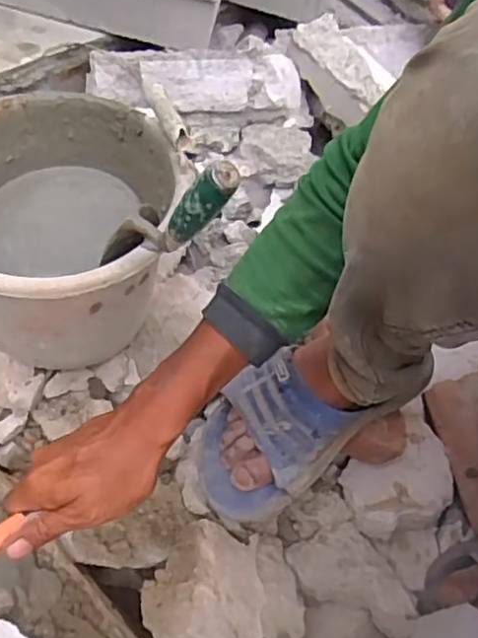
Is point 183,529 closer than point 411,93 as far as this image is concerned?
No

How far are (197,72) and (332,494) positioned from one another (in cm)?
58.8

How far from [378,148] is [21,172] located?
53.8 centimetres

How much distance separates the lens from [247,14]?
1.144 meters

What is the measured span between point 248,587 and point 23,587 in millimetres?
212

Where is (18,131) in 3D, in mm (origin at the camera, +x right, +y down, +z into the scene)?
(-240, -204, 670)

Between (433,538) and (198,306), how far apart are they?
352mm

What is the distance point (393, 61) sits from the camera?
1058 millimetres

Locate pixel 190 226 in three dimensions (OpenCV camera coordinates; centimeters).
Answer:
(-3.7, -7.1, 48.4)

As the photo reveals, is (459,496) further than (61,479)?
Yes

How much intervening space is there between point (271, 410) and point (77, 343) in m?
0.200

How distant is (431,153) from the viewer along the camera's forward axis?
0.746ft

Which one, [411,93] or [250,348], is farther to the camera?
[250,348]

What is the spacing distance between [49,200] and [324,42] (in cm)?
48.3

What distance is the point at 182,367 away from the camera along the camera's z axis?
1.534ft

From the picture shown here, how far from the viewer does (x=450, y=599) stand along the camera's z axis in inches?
23.83

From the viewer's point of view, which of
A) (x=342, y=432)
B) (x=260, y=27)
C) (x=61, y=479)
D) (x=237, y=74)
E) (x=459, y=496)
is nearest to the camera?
(x=61, y=479)

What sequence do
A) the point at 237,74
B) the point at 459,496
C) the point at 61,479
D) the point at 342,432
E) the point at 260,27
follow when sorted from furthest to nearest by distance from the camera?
the point at 260,27 → the point at 237,74 → the point at 459,496 → the point at 342,432 → the point at 61,479

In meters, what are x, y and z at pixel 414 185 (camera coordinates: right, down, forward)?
(0.065, -0.050, 0.239)

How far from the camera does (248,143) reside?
2.960 ft

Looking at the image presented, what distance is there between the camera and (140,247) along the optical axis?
533 mm

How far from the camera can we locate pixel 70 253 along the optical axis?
0.706 m

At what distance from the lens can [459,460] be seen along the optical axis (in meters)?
0.687
